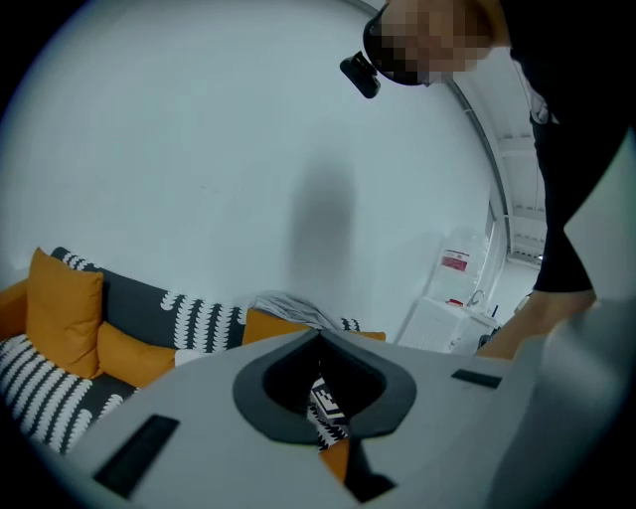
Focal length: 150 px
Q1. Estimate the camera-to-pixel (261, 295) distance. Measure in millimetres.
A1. Estimated at 479mm.

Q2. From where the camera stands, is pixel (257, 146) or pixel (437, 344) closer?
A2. It's pixel (257, 146).

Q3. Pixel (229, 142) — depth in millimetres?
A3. The camera is 364mm from pixel (229, 142).

